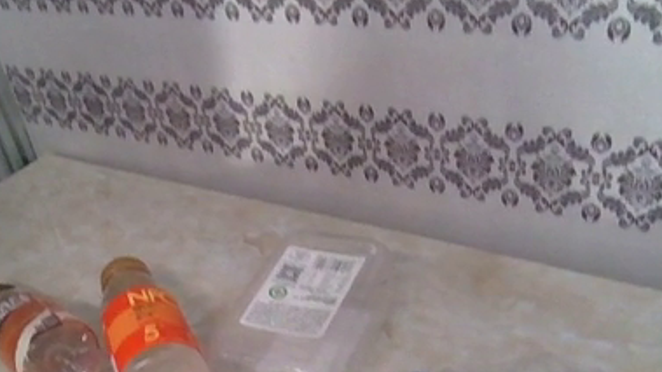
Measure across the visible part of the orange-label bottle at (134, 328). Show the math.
Physical span ≈ 5.2 cm
Endpoints: (106, 337), (181, 313)
Span in pixels = √((181 - 106)² + (337 - 313)²) = 79 px
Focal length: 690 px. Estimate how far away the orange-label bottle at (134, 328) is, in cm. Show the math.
Depth = focal length · physical span / span in pixels = 690 · 5.2 / 79 = 45.4 cm
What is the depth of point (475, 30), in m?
0.47
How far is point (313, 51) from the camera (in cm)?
55.1
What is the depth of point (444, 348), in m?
0.47
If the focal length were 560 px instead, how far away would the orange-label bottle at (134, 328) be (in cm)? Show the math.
Depth = focal length · physical span / span in pixels = 560 · 5.2 / 79 = 36.9 cm
